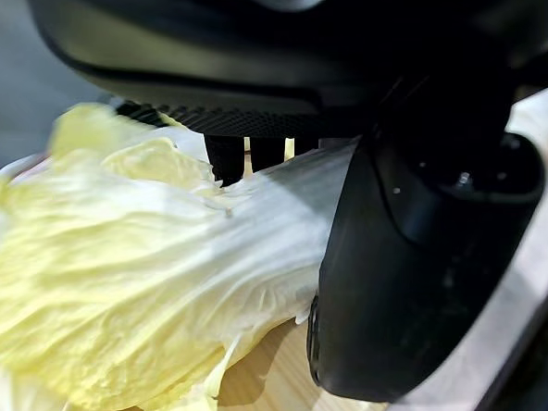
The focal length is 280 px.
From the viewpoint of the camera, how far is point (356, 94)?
0.055 metres

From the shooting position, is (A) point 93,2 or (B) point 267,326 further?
(B) point 267,326

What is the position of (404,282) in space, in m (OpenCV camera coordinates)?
(0.027, 0.016, 0.058)

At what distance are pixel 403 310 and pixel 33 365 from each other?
0.140m

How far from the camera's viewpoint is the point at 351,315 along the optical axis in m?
0.070

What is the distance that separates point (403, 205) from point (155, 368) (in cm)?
11.0

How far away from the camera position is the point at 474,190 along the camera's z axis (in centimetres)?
4.7

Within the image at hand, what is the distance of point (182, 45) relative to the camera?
0.046 meters

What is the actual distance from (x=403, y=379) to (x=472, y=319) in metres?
0.028

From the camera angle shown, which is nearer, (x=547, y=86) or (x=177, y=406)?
(x=547, y=86)

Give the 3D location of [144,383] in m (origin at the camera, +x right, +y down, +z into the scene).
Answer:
(-0.050, 0.069, 0.110)

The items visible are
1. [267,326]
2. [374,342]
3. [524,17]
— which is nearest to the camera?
[524,17]

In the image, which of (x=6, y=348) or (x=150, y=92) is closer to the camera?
(x=150, y=92)

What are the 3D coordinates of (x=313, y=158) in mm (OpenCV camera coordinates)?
(13, -16, 95)

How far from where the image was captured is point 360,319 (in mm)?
69

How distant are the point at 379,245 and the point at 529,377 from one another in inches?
3.04

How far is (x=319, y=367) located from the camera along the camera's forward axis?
9.1 centimetres

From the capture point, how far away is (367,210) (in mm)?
60

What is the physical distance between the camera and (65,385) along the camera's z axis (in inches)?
4.45

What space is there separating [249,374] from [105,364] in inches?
2.20

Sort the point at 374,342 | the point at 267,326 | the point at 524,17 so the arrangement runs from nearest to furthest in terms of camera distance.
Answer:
1. the point at 524,17
2. the point at 374,342
3. the point at 267,326

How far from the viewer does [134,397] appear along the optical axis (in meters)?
0.111

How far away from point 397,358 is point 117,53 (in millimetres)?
89
